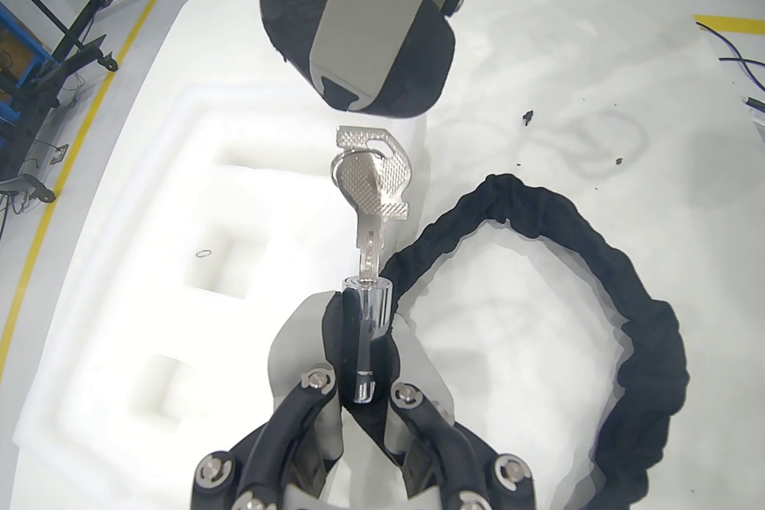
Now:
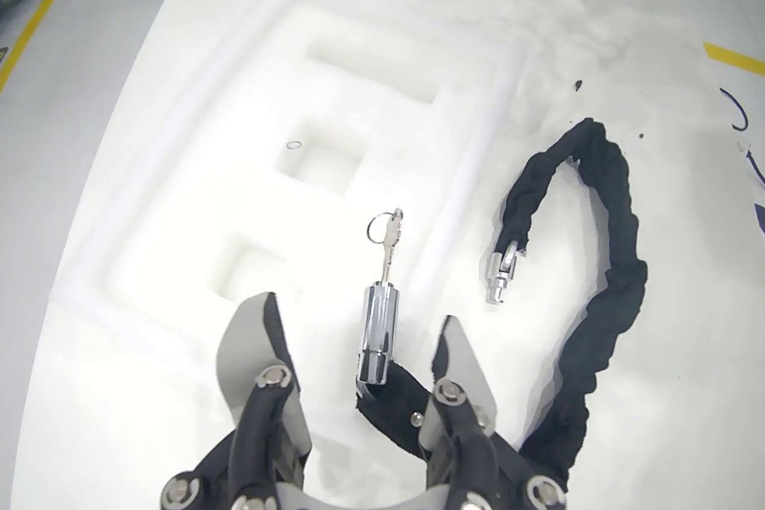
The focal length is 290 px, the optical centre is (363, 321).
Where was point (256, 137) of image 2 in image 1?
[170, 253]
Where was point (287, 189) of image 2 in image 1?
[190, 303]
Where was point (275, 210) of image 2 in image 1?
[178, 326]
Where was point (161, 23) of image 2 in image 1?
[124, 144]
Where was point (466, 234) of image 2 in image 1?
hidden
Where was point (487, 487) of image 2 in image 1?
on the gripper
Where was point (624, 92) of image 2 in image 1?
[593, 110]
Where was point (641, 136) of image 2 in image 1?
[618, 161]
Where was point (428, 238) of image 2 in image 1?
hidden
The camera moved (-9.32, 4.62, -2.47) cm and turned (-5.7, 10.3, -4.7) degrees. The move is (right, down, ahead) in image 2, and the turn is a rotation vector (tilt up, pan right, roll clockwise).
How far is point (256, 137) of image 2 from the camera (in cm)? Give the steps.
Same point in image 1: (170, 253)
Lens distortion: small
Without the rotation = (170, 253) rotated by (5.7, -10.3, 4.7) degrees = (84, 187)
Parallax in x = 84 - 256 = -172 px
Pixels from centre = 84 - 363 = -279 px
Depth = (focal length · move right - pixels from centre · move ahead) / parallax = (290 · (-9.32) - (-279) · (-2.47)) / (-172) = (-2702.8 - 689.13) / (-172) = -3391.93 / (-172) = 19.7 cm
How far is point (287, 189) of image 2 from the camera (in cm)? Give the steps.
Same point in image 1: (190, 303)
Lens distortion: small
Without the rotation = (190, 303) rotated by (5.7, -10.3, 4.7) degrees = (110, 250)
Parallax in x = 110 - 287 = -177 px
Pixels from centre = 110 - 363 = -253 px
Depth = (focal length · move right - pixels from centre · move ahead) / parallax = (290 · (-9.32) - (-253) · (-2.47)) / (-177) = (-2702.8 - 624.91) / (-177) = -3327.71 / (-177) = 18.8 cm
